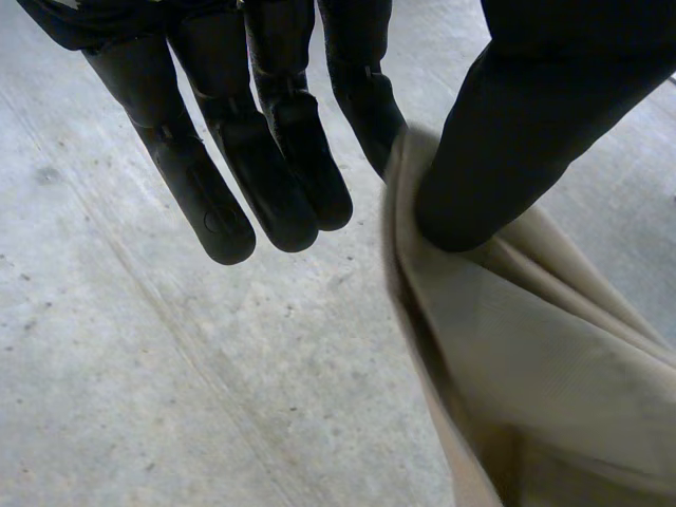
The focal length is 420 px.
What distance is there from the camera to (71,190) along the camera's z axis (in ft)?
2.562

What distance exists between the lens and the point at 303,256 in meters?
0.858

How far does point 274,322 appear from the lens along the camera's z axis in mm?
756

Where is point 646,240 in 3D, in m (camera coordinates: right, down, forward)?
(0.958, -0.052, 1.278)

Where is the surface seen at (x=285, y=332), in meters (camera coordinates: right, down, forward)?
(-0.097, 0.136, 0.753)

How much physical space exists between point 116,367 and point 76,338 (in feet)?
0.258

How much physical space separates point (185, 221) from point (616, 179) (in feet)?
4.680

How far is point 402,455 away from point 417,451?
0.095ft

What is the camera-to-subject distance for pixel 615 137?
1.612 metres

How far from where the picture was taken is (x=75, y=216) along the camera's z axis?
2.477 ft

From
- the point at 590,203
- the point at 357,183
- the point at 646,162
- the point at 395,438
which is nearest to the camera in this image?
the point at 395,438

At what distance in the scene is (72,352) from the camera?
2.063 feet

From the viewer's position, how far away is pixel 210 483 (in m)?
0.590

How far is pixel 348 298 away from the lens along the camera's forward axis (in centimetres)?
83.3

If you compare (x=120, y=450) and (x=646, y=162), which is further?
(x=646, y=162)

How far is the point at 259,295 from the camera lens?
77.7cm

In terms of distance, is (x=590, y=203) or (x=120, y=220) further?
(x=590, y=203)

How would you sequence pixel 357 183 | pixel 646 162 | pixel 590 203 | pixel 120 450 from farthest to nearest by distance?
pixel 646 162
pixel 590 203
pixel 357 183
pixel 120 450

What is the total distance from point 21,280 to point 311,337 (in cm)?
48.4

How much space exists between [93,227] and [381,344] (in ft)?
1.894

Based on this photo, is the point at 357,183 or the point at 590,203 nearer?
the point at 357,183

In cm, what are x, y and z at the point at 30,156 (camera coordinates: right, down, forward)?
(-59.7, -19.4, 79.4)

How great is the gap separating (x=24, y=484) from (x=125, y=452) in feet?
0.375
